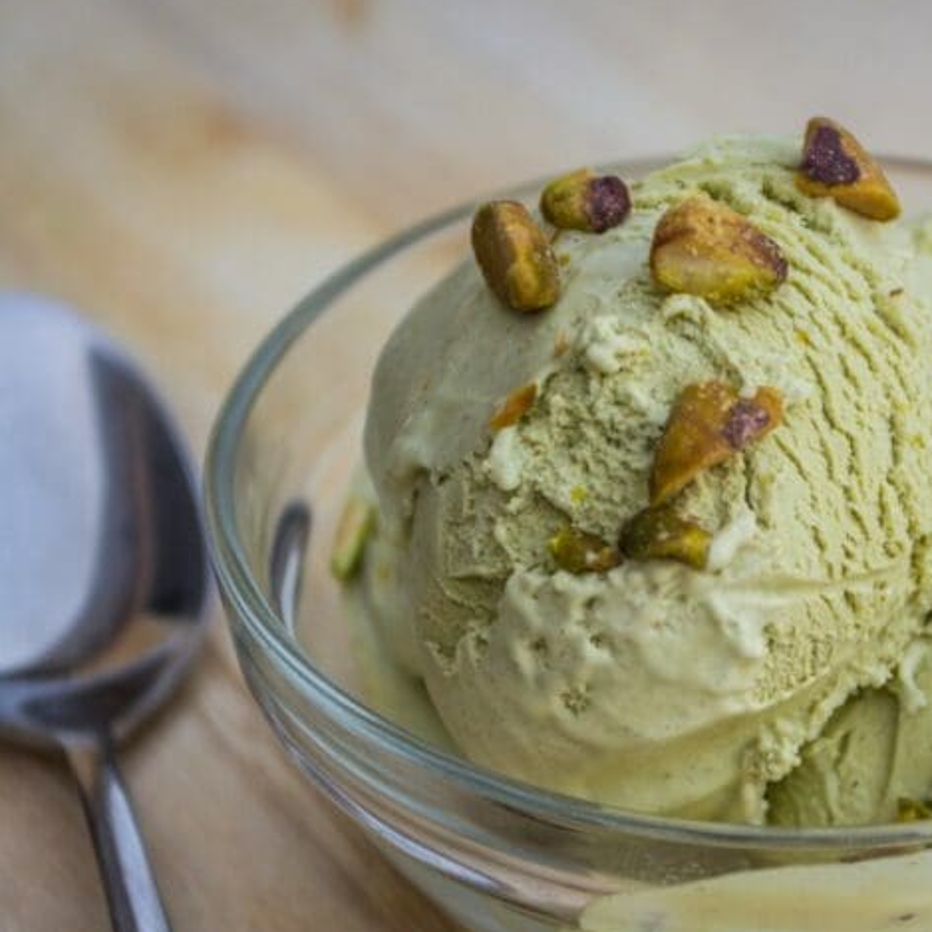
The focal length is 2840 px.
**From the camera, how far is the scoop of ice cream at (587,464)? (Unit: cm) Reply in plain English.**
The camera is 24.5 centimeters from the scoop of ice cream at (587,464).

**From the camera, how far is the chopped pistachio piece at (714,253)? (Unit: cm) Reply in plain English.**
The camera is 24.6 centimeters from the chopped pistachio piece at (714,253).

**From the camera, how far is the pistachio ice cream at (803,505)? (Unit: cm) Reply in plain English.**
The camera is 24.7 centimeters from the pistachio ice cream at (803,505).

